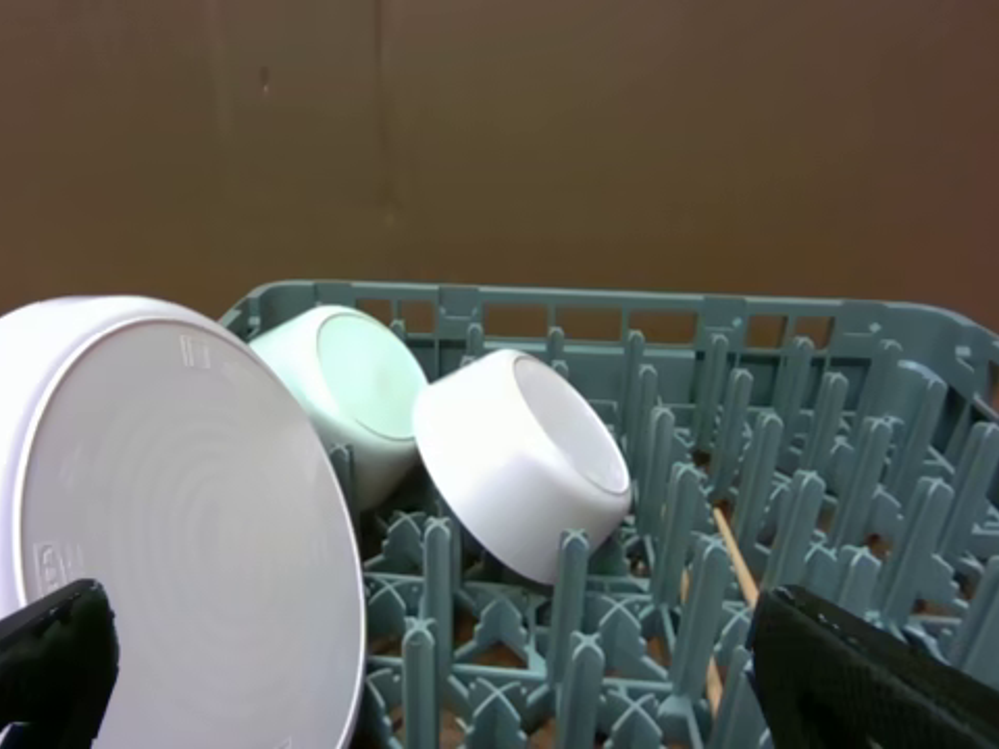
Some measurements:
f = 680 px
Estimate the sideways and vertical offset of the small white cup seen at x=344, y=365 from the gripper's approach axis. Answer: Left by 4.8 cm and down by 7.3 cm.
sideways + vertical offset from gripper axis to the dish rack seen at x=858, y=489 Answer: Right by 24.3 cm and down by 15.0 cm.
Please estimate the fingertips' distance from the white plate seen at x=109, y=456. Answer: About 11.8 cm.
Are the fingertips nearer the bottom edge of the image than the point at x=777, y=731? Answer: No.
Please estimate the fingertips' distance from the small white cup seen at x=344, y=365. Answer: About 26.8 cm.
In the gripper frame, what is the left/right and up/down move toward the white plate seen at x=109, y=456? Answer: Left by 8.5 cm and down by 2.2 cm.
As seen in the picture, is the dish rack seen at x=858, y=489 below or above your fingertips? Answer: Above.
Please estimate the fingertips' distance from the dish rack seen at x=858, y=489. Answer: About 38.1 cm.
